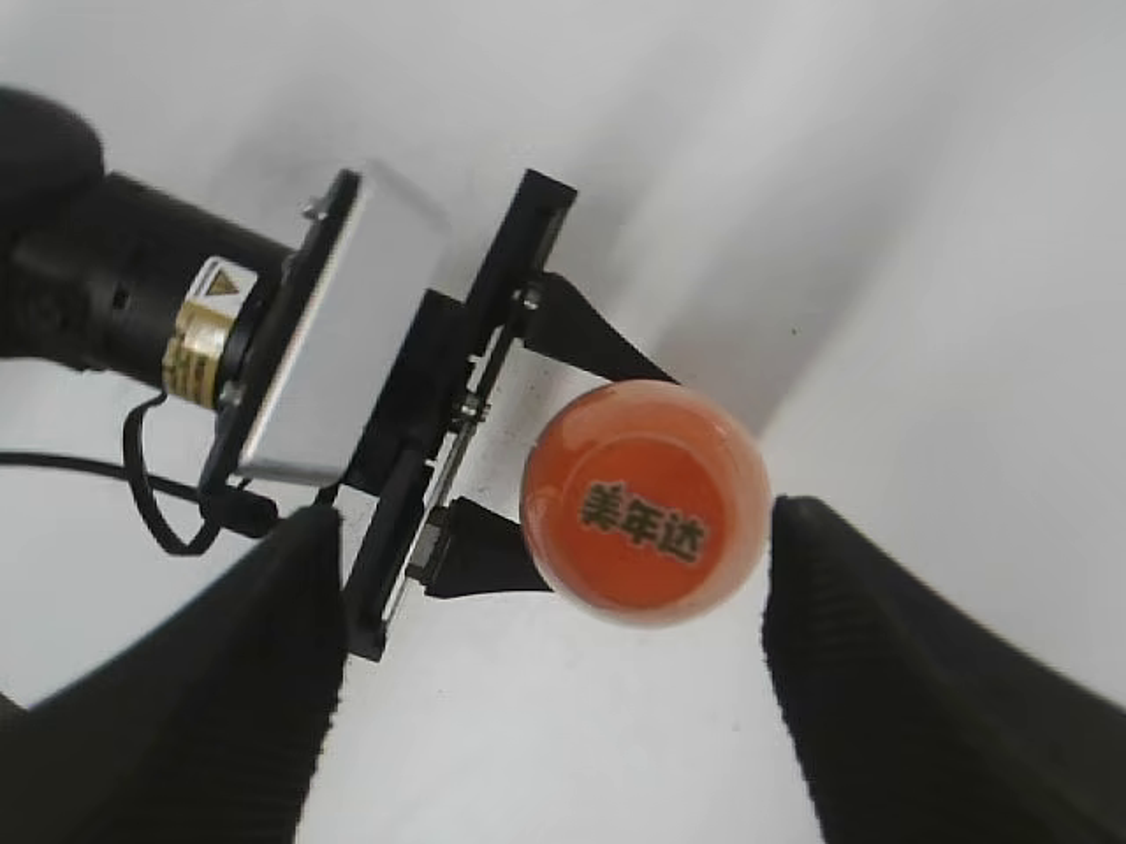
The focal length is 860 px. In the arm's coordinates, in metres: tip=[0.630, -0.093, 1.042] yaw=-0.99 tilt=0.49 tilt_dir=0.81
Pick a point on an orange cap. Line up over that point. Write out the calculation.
Orange cap: at (646, 500)
Spot straight below the gripper: (578, 539)
Gap right in the picture ≈ 0.013 m
Gap up in the picture ≈ 0.007 m
Picture right, in the arm's axes = (cos(yaw), sin(yaw)) = (cos(-0.99), sin(-0.99)) = (0.549, -0.836)
Picture up, in the arm's axes = (-sin(yaw), cos(yaw)) = (0.836, 0.549)
Move = gap right × picture right + gap up × picture up = 0.013 × (0.549, -0.836) + 0.007 × (0.836, 0.549) = (0.013, -0.007) m
New position = tip + move = (0.630, -0.093) + (0.013, -0.007) = (0.643, -0.100) m
Distance to move = √(0.013² + (-0.007)²) = 0.015 m
Already lined up (within 0.02 m)? 0.015 < 0.02, so yes
